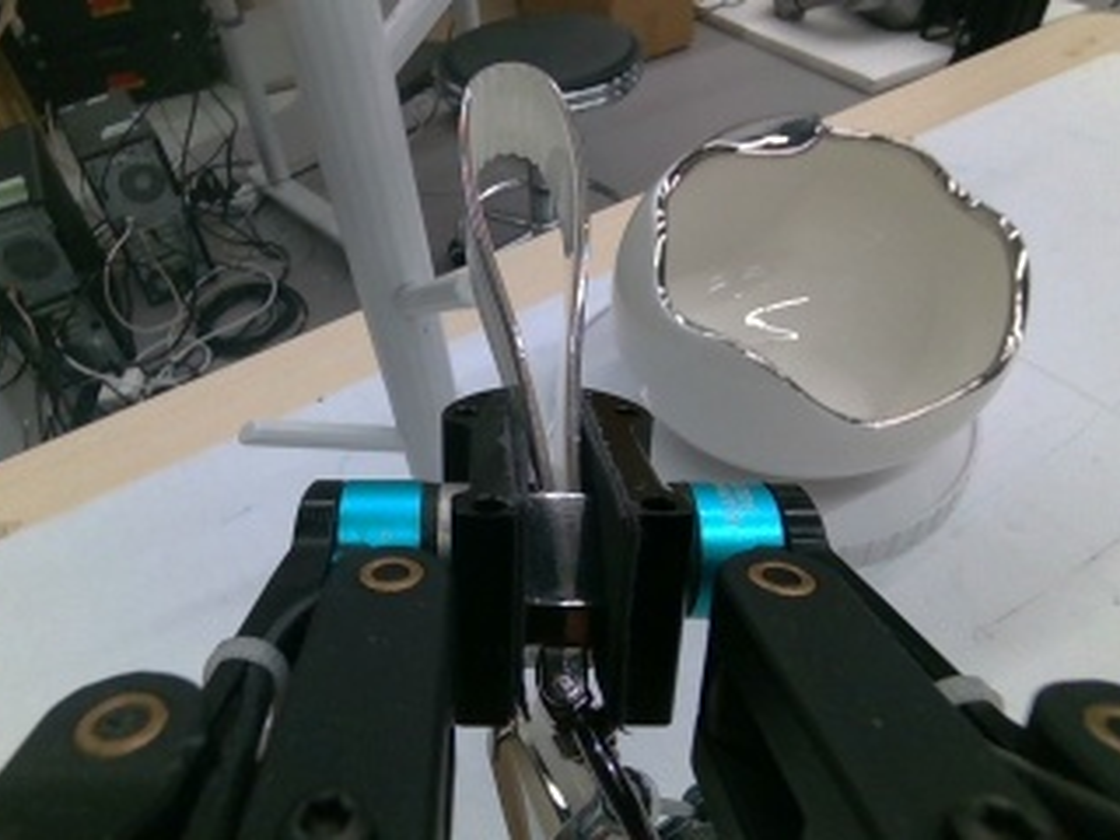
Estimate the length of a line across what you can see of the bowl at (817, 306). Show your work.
Real size ~ 12.7 cm
Edge pixels: (623, 239), (1005, 367)
Size in pixels = sqrt((1005 - 623)**2 + (367 - 239)**2) = 403 px
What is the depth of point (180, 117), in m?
2.254
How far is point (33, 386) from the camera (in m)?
1.443
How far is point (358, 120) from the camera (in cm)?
16.2
